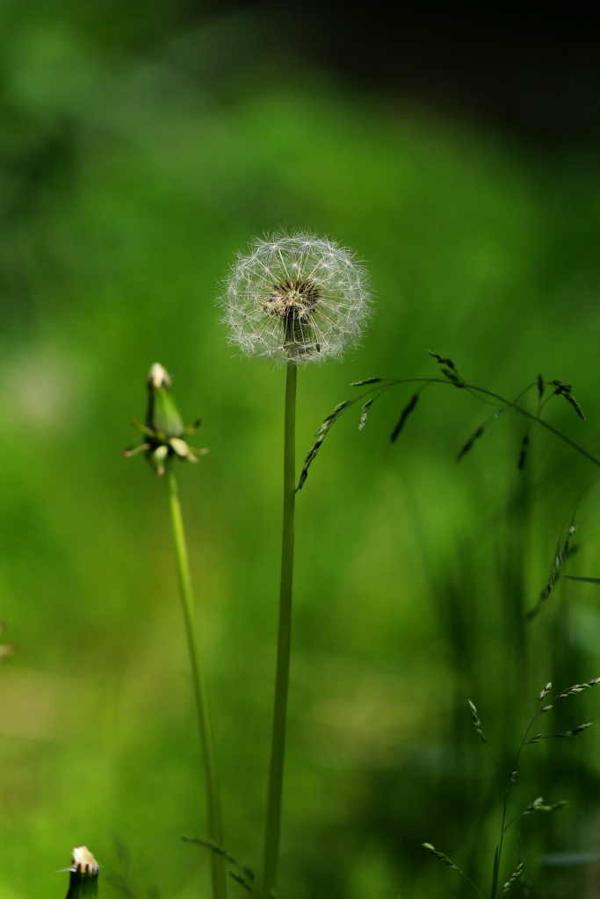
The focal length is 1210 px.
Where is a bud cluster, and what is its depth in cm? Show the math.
Pixel: (163, 426)
Opposite edges: (155, 363), (163, 473)
Size in pixels = sqrt((163 - 155)^2 + (473 - 363)^2) = 110 px
True size: about 3.2 cm
Depth = focal length * true size / size in pixels = 1210 * 3.2 / 110 = 35.2 cm
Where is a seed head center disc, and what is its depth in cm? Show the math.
Pixel: (292, 299)
Opposite edges: (263, 305), (320, 293)
Size in pixels = sqrt((320 - 263)^2 + (305 - 293)^2) = 58 px
True size: about 1.6 cm
Depth = focal length * true size / size in pixels = 1210 * 1.6 / 58 = 33.4 cm
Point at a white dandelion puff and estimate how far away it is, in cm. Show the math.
Pixel: (296, 298)
Opposite edges: (222, 304), (368, 293)
Size in pixels = sqrt((368 - 222)^2 + (304 - 293)^2) = 146 px
True size: about 4.1 cm
Depth = focal length * true size / size in pixels = 1210 * 4.1 / 146 = 34.0 cm
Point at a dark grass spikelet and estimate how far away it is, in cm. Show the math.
Pixel: (556, 569)
Opposite edges: (530, 621), (574, 519)
Size in pixels = sqrt((574 - 530)^2 + (621 - 519)^2) = 111 px
True size: about 2.9 cm
Depth = focal length * true size / size in pixels = 1210 * 2.9 / 111 = 31.6 cm
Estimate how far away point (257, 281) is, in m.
0.34
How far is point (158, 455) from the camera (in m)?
0.34
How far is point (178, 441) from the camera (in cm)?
34.3
